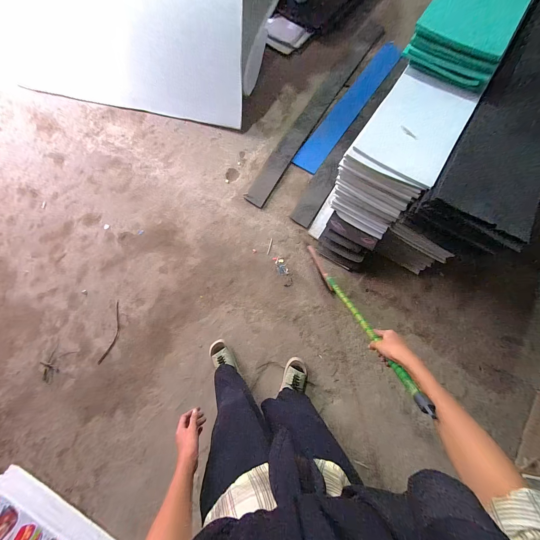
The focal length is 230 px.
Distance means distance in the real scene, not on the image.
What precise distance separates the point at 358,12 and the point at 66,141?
205.6cm

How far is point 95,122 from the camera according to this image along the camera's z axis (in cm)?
145.8

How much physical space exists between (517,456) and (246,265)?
5.040ft

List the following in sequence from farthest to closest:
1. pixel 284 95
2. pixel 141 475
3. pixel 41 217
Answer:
pixel 284 95 → pixel 41 217 → pixel 141 475

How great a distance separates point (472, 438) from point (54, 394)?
1.546 metres

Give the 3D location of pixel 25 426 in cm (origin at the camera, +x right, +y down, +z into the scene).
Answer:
(-111.2, 71.2, 105.9)

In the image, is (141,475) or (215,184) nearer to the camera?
(141,475)

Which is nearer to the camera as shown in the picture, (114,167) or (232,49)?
(232,49)

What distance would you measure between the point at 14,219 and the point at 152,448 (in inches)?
56.73

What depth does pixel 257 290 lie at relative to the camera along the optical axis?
1.218 m

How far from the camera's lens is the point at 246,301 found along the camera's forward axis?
3.956 ft

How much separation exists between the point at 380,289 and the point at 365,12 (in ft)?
6.048

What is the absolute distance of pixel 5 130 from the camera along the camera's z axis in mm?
1483

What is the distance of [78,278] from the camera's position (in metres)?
1.222

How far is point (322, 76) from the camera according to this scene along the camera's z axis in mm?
1546

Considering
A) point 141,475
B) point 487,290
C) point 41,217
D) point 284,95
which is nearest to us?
point 141,475

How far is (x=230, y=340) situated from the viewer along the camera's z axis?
1.150 metres

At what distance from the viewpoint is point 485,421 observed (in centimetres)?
108.3

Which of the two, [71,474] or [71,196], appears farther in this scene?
[71,196]

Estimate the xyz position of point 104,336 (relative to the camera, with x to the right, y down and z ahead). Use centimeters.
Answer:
(-81.4, 33.0, 114.6)

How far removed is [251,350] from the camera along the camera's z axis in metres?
1.153

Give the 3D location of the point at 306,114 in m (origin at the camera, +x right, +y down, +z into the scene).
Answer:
(0.229, -0.975, 1.460)

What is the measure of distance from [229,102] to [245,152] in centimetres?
29.7
